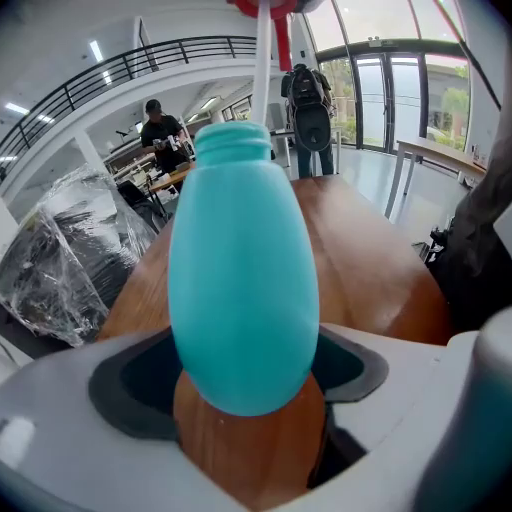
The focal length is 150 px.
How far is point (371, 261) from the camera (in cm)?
19.1
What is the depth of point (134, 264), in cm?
45.6
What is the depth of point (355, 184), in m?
1.73
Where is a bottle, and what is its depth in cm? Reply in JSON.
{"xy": [243, 283], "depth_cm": 4.8}
